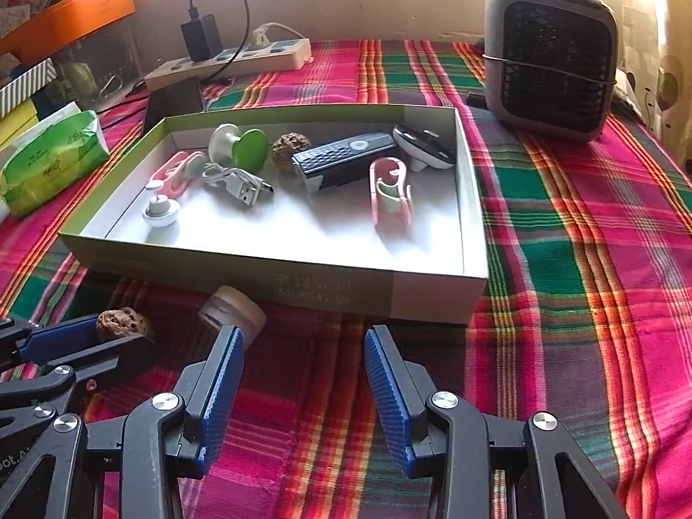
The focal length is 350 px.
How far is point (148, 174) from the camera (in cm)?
26.7
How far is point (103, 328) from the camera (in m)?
0.144
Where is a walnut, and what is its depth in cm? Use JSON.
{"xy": [289, 144], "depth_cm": 22.5}
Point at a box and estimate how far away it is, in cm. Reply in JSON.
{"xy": [226, 238], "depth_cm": 20.7}
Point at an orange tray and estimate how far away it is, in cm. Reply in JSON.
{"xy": [76, 17], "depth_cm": 37.0}
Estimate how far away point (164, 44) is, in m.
0.559
